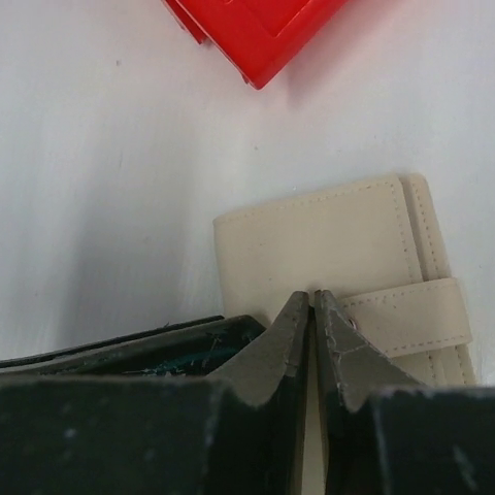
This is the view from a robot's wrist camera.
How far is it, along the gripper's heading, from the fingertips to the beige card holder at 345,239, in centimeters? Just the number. 2.0
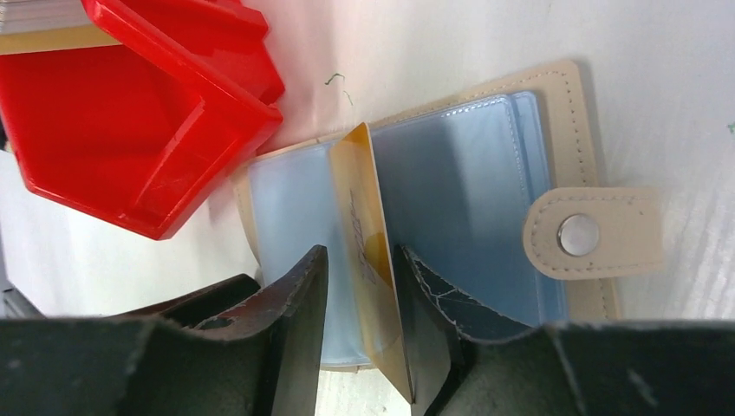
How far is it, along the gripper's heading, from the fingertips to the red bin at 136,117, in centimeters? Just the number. 10.3
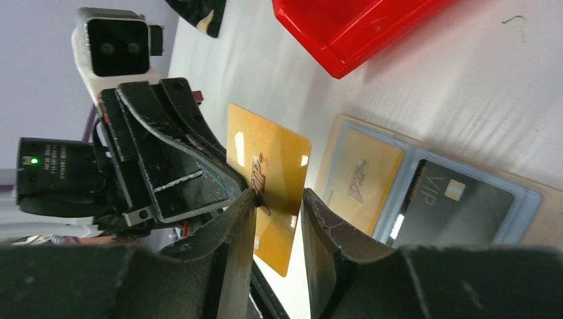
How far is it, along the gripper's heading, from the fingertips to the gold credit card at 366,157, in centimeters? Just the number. 6.2
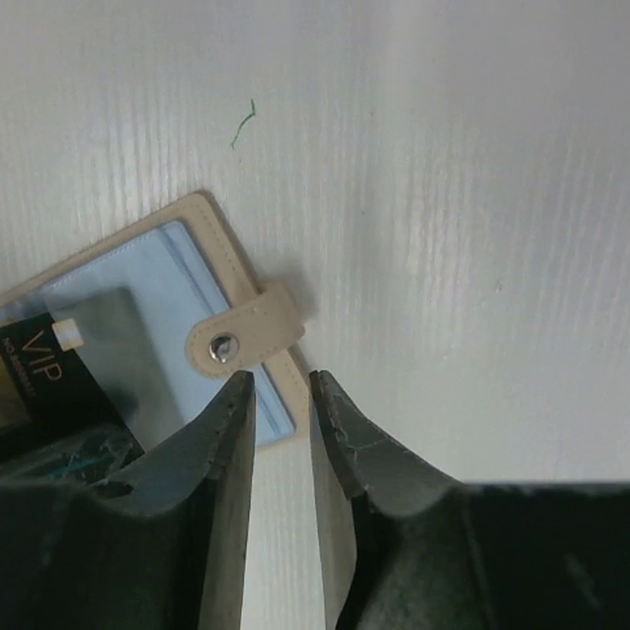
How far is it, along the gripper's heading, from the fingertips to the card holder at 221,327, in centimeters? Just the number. 3.5
